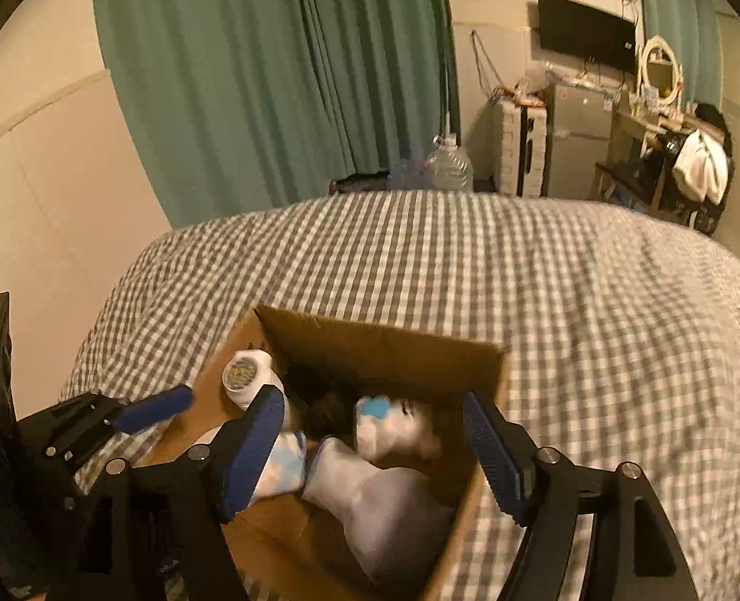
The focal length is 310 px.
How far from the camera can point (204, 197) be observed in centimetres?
95.4

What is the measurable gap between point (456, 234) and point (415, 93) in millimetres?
1758

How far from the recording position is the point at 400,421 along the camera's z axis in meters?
0.22

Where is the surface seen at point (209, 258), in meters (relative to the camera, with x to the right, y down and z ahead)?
(-0.258, -0.069, 0.455)

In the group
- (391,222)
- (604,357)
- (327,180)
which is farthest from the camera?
(327,180)

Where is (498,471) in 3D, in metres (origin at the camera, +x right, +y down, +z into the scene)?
(0.038, 0.050, 0.077)

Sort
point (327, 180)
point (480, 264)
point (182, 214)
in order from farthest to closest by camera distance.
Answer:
point (327, 180), point (182, 214), point (480, 264)

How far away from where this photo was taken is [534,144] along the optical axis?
1.36m

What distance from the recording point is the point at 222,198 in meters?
1.05

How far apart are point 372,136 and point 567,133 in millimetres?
1259

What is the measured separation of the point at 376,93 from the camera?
66.85 inches

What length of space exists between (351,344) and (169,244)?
0.51m

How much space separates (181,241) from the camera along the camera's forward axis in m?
0.53

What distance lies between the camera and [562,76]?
1.16 meters

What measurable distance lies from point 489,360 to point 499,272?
0.639ft

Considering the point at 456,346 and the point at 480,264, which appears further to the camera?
the point at 480,264

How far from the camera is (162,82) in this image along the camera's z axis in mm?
639

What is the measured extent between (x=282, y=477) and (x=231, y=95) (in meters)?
1.34

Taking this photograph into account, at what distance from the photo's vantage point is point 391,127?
6.065 feet

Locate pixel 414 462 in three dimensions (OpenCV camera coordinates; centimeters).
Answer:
(3.4, 12.6, 21.8)

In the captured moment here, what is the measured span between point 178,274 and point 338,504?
0.42 m

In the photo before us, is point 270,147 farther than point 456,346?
Yes

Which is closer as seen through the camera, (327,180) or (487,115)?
(487,115)
